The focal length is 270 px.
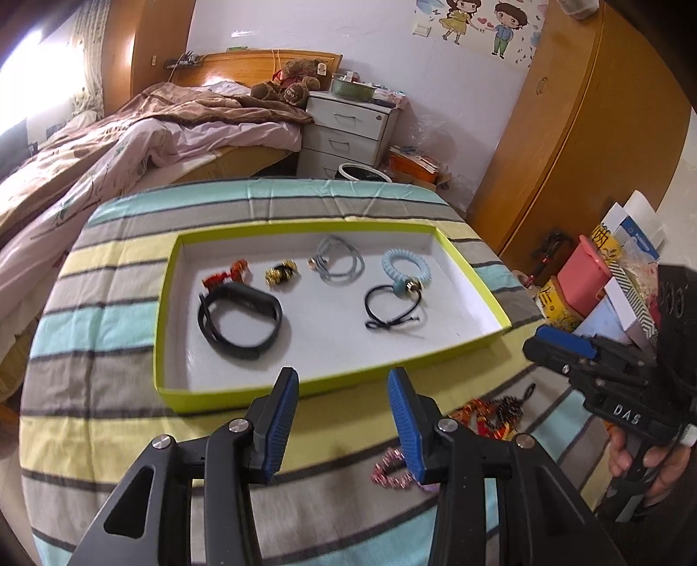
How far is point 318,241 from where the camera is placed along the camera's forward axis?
25.9 centimetres

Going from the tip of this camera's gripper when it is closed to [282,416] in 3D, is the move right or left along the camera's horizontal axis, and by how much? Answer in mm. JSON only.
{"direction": "left", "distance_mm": 22}

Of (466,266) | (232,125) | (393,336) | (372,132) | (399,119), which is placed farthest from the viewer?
(399,119)

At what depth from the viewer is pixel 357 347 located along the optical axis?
20.1 centimetres

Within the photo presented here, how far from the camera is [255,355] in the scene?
17.1cm

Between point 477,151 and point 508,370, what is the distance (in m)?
1.581

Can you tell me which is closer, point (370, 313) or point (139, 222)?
point (370, 313)

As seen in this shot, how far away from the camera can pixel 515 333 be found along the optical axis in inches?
10.04

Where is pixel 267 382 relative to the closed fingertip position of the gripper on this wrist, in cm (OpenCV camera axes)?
(-5.2, 1.7, 3.6)

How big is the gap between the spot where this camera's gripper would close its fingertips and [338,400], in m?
0.051

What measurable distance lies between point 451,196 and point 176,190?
1.620 metres

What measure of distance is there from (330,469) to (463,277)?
0.736ft

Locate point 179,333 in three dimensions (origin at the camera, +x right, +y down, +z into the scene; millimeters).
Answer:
(-124, 21, 171)

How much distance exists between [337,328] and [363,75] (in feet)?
5.515

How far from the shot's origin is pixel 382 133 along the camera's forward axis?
1.028 metres

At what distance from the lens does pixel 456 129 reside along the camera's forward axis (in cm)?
123.1

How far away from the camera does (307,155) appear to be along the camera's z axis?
1.183 meters

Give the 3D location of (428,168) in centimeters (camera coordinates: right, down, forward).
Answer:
(45.6, -75.3, 128.9)

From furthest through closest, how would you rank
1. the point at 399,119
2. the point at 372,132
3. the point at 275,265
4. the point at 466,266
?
the point at 399,119 > the point at 372,132 > the point at 466,266 > the point at 275,265

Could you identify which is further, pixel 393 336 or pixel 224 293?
pixel 393 336

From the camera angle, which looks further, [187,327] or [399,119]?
[399,119]

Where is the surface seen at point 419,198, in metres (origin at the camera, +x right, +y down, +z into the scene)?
(0.126, -0.182, 0.420)

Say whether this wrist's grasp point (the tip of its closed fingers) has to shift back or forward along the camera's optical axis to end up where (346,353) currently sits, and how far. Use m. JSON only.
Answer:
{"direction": "forward", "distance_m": 0.065}

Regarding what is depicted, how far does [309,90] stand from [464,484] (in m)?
1.460

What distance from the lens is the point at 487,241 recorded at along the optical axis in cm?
103.5

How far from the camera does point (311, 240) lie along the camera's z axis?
0.256 metres

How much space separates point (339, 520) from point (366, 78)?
1.812 m
